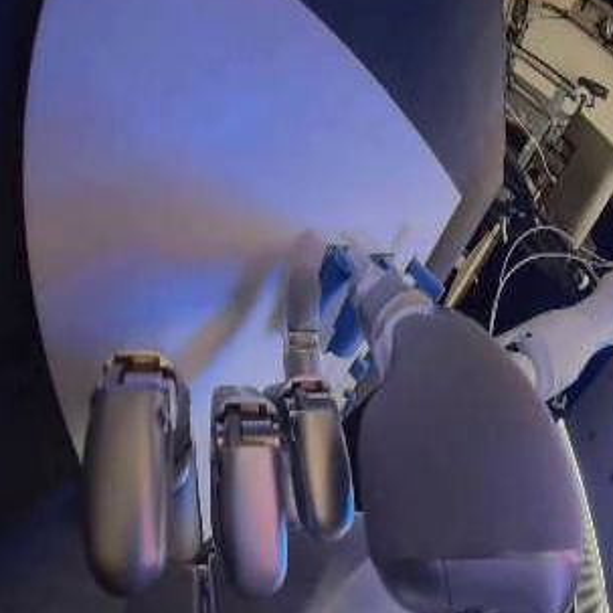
Taking depth into account, the point at column 470, row 187 and the point at column 545, row 152 are 131.1 cm apart.
Measured in 3D, the distance from the point at column 490, row 79 to the point at column 247, row 100 is 24.3 cm.
Along the depth axis, the point at column 543, row 150 lies beyond the point at column 247, row 100 by 93.3 cm.
